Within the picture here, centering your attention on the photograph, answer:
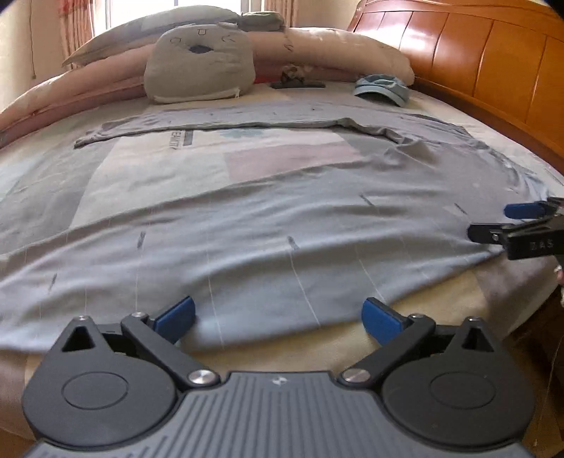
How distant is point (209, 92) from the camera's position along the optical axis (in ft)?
1.80

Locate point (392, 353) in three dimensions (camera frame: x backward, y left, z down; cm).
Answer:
(-7.0, -3.5, 3.6)

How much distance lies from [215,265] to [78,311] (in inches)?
4.12

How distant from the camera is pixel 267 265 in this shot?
6.73 inches

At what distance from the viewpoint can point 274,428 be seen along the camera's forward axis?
0.144 feet

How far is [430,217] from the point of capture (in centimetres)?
21.4

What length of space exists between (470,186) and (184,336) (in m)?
0.35

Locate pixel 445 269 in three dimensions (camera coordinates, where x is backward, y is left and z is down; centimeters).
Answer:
(-17.0, -12.6, 2.4)

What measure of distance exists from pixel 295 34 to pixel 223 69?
0.40 metres

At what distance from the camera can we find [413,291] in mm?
157

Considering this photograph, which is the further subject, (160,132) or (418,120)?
(418,120)

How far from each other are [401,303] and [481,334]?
0.08m

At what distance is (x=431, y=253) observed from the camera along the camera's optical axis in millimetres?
181

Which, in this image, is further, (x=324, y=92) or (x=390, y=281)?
(x=324, y=92)

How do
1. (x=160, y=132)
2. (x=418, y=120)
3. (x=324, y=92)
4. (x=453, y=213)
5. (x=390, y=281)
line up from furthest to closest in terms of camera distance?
1. (x=324, y=92)
2. (x=418, y=120)
3. (x=160, y=132)
4. (x=453, y=213)
5. (x=390, y=281)

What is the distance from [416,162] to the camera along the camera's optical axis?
0.30 metres

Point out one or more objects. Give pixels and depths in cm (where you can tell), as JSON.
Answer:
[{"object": "grey cushion", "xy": [200, 67], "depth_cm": 54.2}, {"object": "wooden headboard", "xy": [475, 53]}]

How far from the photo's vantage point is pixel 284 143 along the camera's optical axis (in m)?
0.33
